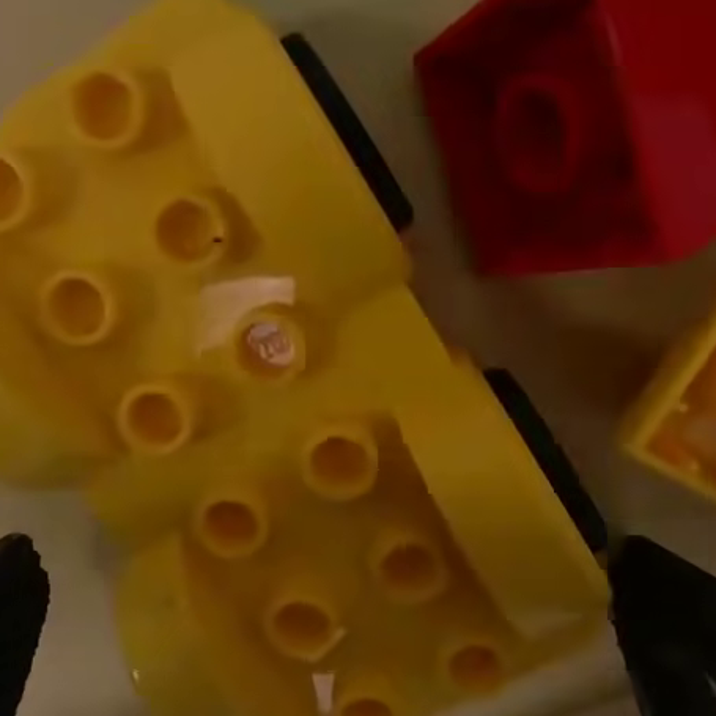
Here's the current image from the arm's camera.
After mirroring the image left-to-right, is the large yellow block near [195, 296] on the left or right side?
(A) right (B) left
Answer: (A) right
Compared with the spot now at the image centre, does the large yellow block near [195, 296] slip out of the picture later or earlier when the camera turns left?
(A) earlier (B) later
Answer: (B) later
